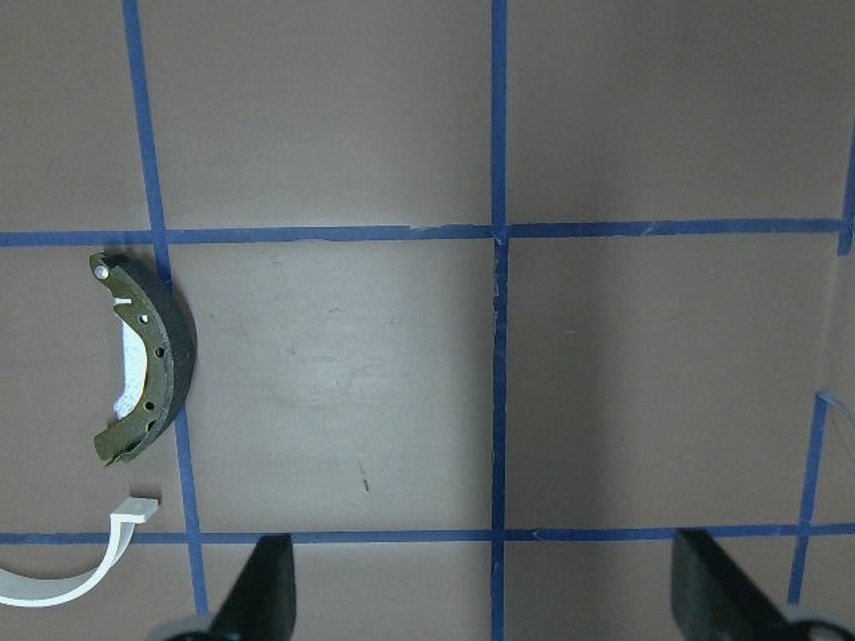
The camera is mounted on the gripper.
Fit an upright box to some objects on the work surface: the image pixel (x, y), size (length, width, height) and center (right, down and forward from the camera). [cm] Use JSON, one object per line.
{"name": "curved metal brake shoe", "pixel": [159, 351], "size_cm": [15.1, 6.8, 2.9], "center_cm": [-20.4, 3.1, 44.6]}

